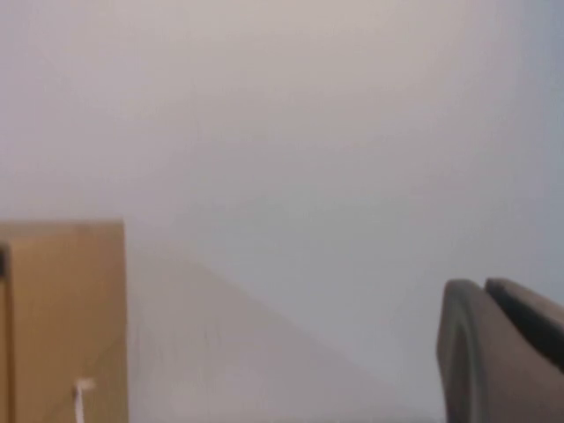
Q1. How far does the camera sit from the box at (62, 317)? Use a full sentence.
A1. The depth of the box at (62, 317) is 0.491 m.

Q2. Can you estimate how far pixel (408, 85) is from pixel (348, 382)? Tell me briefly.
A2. Straight-line distance, pixel (348, 382) to pixel (408, 85): 0.463 m.

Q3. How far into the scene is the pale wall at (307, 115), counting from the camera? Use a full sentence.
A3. The pale wall at (307, 115) appears at a camera distance of 0.805 m.

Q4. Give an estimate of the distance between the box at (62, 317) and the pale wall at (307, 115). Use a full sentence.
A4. The estimated distance from the pale wall at (307, 115) to the box at (62, 317) is 0.471 m.

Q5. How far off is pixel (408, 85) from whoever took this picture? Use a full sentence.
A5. The scene depth at pixel (408, 85) is 0.808 m.

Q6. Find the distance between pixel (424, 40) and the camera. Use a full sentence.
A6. Measured from the camera, pixel (424, 40) is 0.805 m away.

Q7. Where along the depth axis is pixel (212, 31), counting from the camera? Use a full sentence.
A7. The range from the camera to pixel (212, 31) is 0.791 m.

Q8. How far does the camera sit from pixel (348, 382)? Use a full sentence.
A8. The picture puts pixel (348, 382) at a depth of 0.820 m.

